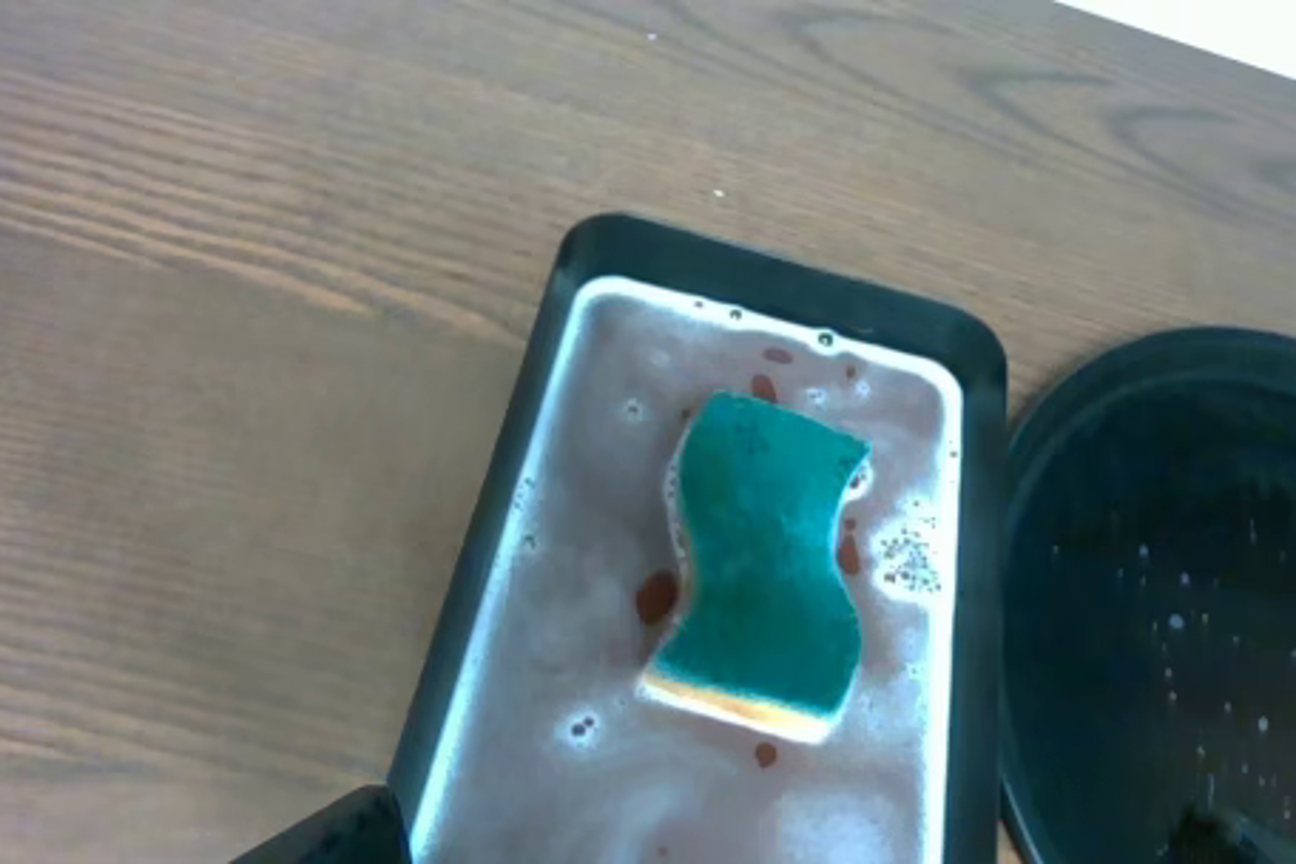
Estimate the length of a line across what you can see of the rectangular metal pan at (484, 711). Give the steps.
Real span ≈ 19.3 cm
Edges: (456, 574), (996, 651)
Span in the image = √((996 - 456)² + (651 - 574)²) = 545 px
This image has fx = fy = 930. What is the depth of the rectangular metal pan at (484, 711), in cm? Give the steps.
Distance from the camera = focal length × real span / span in the image = 930 × 19.3 / 545 = 32.9 cm
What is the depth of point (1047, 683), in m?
0.369
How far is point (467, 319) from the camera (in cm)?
37.9
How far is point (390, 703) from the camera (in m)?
0.307
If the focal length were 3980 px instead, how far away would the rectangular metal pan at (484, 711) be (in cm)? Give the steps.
Distance from the camera = focal length × real span / span in the image = 3980 × 19.3 / 545 = 140.9 cm
